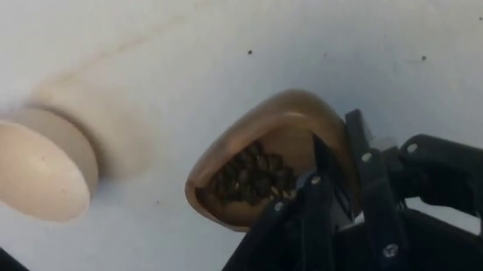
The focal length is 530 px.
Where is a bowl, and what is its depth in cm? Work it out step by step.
Location: (47, 157)
Edges: (48, 220), (49, 111)
Size in the image = √((49 - 48)² + (220 - 111)²) = 109 px
Physical size ≈ 11.0 cm
Depth = focal length × physical size / size in the image = 530 × 11.0 / 109 = 53.5 cm
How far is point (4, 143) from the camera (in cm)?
50.3
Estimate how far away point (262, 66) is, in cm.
40.9
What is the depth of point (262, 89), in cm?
42.4
